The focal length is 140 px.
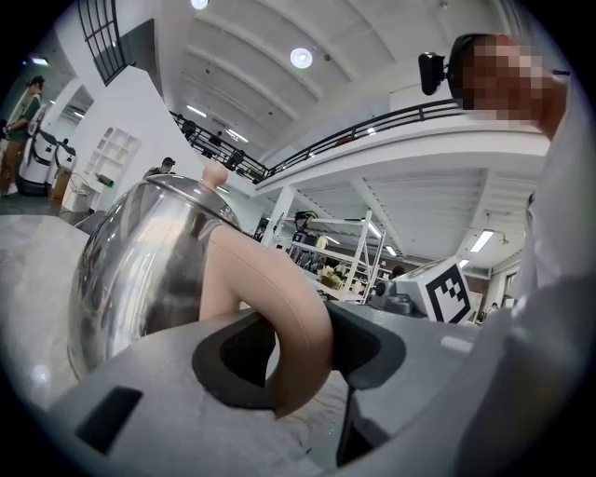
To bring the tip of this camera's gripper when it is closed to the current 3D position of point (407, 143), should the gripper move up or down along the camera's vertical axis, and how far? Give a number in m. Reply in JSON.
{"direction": "up", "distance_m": 1.179}

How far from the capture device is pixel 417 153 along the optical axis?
3.806 ft

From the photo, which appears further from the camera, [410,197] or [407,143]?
[410,197]

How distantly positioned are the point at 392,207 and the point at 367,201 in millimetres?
693

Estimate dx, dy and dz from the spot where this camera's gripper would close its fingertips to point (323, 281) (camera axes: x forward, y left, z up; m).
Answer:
(1.596, -0.301, -0.512)

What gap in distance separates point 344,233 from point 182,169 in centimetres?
364.2

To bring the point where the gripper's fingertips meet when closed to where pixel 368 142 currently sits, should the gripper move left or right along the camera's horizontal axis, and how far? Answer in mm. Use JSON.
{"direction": "right", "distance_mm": 958}

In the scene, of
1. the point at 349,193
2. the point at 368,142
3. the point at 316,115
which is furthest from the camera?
the point at 316,115

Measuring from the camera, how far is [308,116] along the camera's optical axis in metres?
4.393

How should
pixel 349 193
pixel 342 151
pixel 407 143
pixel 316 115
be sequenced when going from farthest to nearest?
1. pixel 316 115
2. pixel 349 193
3. pixel 342 151
4. pixel 407 143

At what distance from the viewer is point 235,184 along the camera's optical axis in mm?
4460

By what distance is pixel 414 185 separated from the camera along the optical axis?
6.199ft

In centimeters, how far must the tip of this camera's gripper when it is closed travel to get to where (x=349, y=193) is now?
345.5

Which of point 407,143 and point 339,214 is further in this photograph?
point 339,214

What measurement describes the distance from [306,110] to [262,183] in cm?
361.0

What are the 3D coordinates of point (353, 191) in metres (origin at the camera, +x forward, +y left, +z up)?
(3.018, -1.245, 1.044)

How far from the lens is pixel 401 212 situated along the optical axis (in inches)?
110.41

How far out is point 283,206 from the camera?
3050 mm

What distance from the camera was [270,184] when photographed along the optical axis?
3.946 m

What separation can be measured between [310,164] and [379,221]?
223.5cm

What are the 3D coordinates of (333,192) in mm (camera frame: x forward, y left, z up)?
(3420, -884, 1134)

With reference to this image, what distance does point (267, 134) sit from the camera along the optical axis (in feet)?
19.538

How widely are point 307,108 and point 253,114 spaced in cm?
241.8

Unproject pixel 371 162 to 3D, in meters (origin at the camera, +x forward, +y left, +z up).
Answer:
(1.636, -0.966, 0.999)

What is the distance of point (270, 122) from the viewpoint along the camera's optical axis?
5.209m

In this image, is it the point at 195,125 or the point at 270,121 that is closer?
the point at 195,125

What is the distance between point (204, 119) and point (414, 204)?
28.852ft
